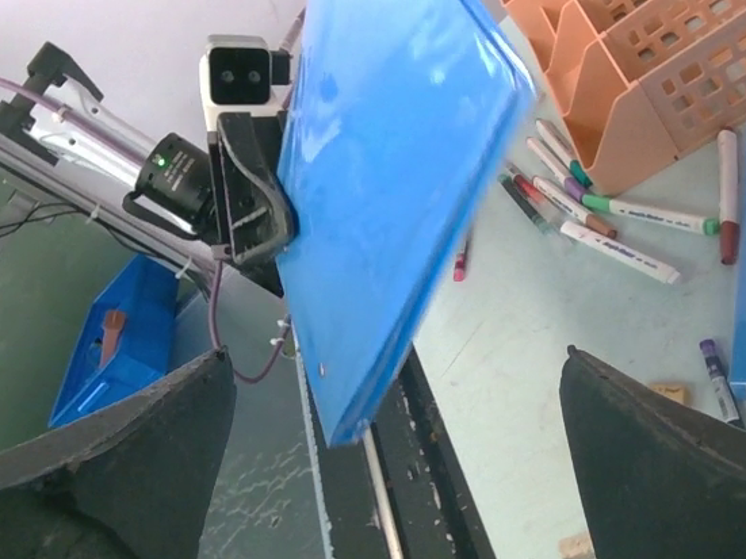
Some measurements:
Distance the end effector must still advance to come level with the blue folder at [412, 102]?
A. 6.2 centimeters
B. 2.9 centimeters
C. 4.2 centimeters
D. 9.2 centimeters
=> D
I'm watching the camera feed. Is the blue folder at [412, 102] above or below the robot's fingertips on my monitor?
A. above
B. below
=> A
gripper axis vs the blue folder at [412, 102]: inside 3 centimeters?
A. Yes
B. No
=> A
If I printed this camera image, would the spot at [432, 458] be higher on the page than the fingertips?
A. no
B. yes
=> A
